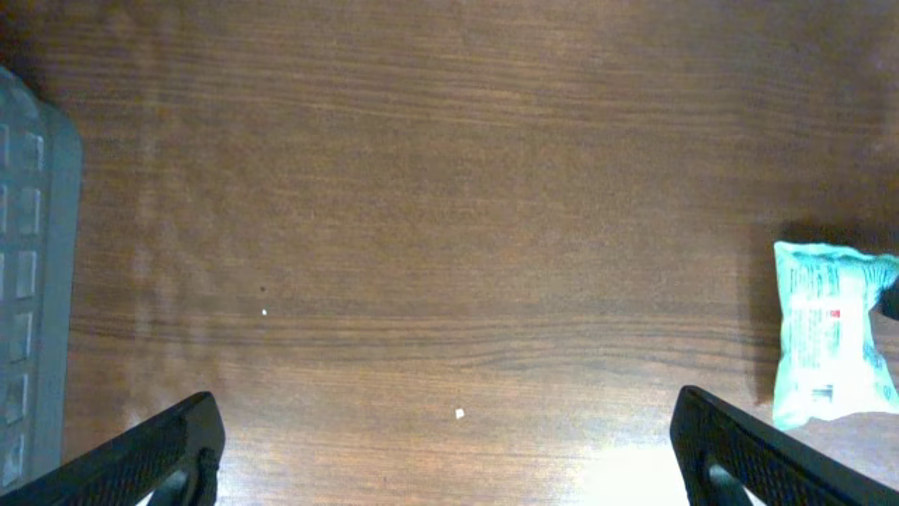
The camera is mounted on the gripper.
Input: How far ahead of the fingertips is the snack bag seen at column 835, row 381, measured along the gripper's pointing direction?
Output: Still 157 mm.
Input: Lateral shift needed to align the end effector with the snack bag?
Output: Best guess: 249 mm to the right.
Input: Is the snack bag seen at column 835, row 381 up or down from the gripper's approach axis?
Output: Move the gripper down.
